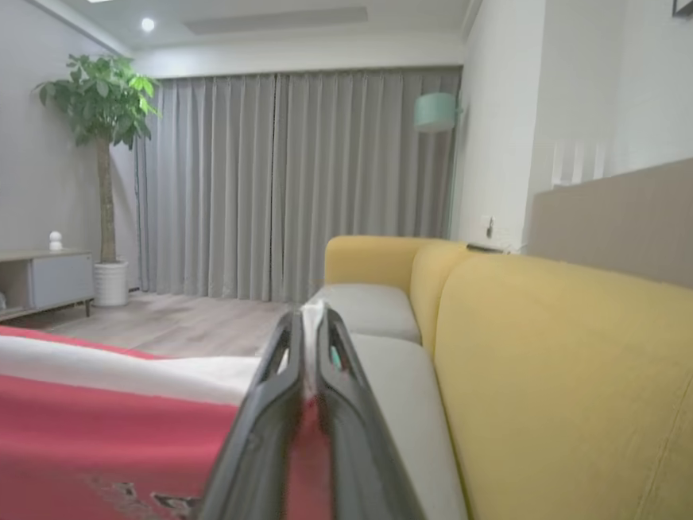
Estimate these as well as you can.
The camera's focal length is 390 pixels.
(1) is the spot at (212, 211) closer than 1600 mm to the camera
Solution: nope
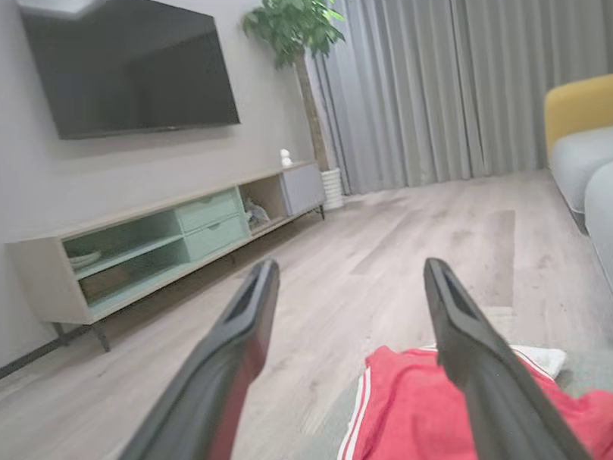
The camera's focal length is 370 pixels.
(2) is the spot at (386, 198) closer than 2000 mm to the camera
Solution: nope
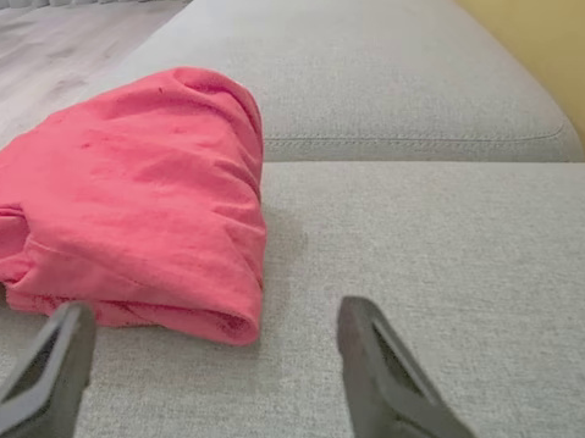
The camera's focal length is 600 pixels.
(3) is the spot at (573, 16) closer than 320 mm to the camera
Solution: nope
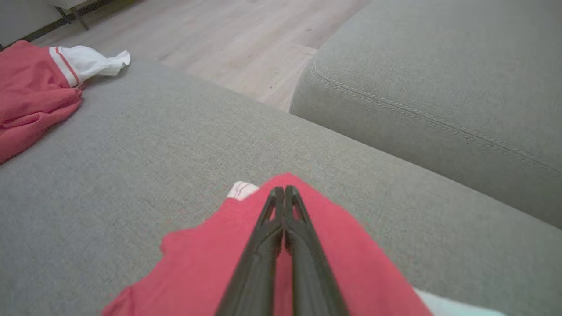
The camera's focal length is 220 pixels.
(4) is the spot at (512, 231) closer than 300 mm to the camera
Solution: yep
